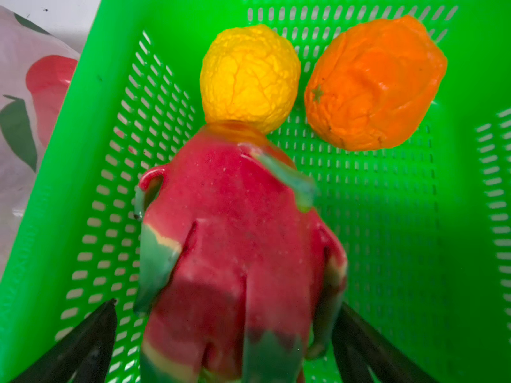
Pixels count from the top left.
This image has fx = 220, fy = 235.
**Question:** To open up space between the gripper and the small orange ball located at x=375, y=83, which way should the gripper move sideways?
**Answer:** Left

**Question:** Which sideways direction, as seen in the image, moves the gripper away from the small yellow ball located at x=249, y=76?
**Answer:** Left

